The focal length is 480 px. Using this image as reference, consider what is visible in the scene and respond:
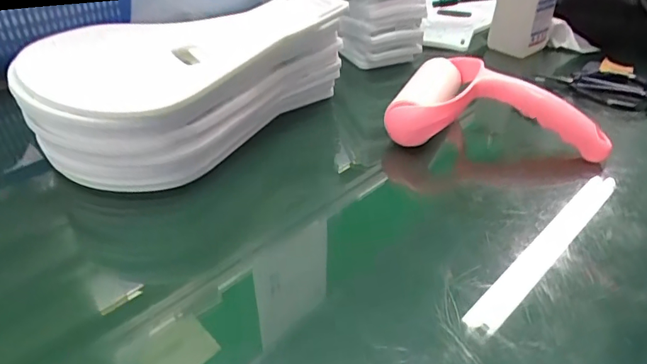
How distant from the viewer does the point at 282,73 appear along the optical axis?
0.420 m

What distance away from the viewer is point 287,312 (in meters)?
1.109

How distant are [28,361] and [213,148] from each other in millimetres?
412

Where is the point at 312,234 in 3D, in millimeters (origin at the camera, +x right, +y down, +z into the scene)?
(-25, 120, 1083)

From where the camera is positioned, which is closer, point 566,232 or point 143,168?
point 143,168

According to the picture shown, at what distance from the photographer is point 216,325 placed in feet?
3.114

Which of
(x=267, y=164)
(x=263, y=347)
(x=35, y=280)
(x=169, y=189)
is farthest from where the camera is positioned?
(x=263, y=347)

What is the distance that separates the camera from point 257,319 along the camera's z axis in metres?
1.017

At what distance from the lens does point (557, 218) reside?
4.631 ft

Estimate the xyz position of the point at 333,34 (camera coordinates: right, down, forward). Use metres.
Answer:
(0.010, -0.136, 0.438)

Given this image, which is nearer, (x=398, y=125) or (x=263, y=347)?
(x=398, y=125)

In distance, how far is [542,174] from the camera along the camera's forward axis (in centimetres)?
38.7

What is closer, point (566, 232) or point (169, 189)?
point (169, 189)

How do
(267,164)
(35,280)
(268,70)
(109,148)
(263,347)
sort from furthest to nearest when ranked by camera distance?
(263,347) > (35,280) > (267,164) > (268,70) > (109,148)

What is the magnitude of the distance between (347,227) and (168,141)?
929 mm

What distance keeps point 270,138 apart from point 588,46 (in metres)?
0.409

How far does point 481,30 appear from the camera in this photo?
2.095ft

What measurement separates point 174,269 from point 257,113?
0.150m

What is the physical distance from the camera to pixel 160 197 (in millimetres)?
365

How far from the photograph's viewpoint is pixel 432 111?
1.228ft

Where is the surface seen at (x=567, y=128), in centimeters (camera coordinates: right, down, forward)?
(19.5, -4.2, 37.9)

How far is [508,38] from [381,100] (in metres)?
0.168

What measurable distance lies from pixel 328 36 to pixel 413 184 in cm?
15.1
